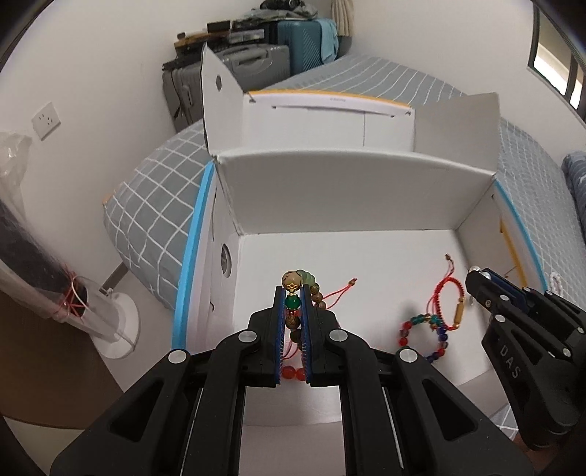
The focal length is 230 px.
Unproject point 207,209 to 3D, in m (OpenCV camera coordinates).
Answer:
(-0.062, -0.023, 0.158)

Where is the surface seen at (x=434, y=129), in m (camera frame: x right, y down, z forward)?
(0.260, -0.202, 0.314)

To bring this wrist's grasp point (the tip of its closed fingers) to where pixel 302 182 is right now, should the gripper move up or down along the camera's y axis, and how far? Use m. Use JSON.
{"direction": "up", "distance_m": 0.090}

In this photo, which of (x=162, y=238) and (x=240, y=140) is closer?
(x=162, y=238)

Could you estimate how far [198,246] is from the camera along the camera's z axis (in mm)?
139

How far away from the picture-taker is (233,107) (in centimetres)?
26.4

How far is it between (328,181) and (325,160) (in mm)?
26

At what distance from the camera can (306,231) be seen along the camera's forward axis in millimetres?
278

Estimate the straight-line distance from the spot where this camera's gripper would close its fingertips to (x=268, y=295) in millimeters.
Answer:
111

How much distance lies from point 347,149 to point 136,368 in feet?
3.188

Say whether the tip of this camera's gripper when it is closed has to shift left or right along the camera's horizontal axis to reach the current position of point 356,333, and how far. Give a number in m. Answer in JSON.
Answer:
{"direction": "right", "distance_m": 0.068}

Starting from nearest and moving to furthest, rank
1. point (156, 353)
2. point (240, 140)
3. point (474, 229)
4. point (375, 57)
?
point (474, 229) < point (240, 140) < point (156, 353) < point (375, 57)

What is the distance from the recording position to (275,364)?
0.210 ft

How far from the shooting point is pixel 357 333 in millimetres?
212

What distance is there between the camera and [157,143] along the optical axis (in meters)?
0.701

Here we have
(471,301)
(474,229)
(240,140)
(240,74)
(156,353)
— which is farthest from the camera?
(156,353)

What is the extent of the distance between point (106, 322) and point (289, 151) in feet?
2.913

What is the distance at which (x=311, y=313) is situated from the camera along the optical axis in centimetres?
8.9

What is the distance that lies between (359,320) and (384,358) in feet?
0.542

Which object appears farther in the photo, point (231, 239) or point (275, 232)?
point (275, 232)

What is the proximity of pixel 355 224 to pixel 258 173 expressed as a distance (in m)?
0.136

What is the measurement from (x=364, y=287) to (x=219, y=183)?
0.611ft

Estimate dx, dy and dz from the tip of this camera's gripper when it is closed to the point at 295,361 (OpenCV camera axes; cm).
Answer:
(0.4, 8.3, 6.6)

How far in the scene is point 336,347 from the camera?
68 millimetres

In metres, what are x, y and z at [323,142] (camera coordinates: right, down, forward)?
(0.059, -0.180, 0.383)

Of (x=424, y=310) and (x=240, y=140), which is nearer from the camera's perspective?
(x=424, y=310)

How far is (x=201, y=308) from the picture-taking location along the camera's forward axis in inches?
5.25
